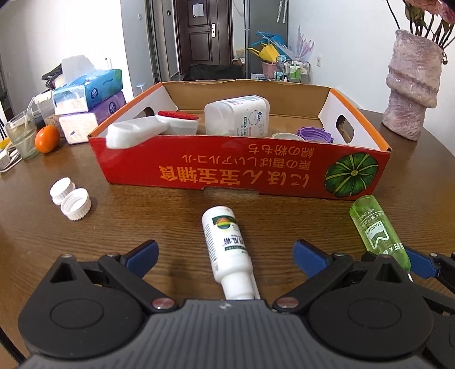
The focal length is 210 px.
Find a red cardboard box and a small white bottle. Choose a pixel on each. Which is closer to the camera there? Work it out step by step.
Red cardboard box: pixel (340, 169), depth ≈ 18.6 cm
Small white bottle: pixel (228, 254), depth ≈ 14.4 cm
Comparison: 14.4 < 18.6
Answer: small white bottle
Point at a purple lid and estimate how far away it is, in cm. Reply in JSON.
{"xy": [310, 133], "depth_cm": 29.1}
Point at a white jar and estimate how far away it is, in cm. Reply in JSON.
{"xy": [242, 117], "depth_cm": 26.2}
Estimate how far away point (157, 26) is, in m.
2.821
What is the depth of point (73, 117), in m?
0.311
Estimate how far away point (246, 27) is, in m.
2.168
